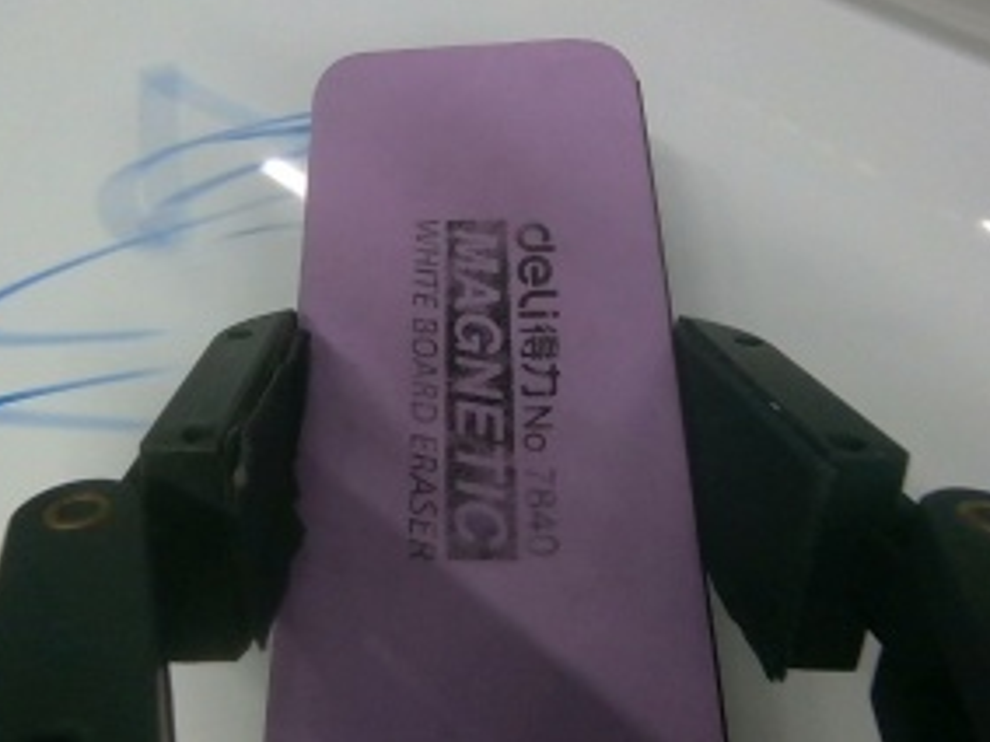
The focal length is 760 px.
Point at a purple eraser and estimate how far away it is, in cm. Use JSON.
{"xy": [495, 621], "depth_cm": 7.8}
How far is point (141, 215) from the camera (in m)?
0.147
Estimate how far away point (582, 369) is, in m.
0.087
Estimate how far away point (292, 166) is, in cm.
14.8
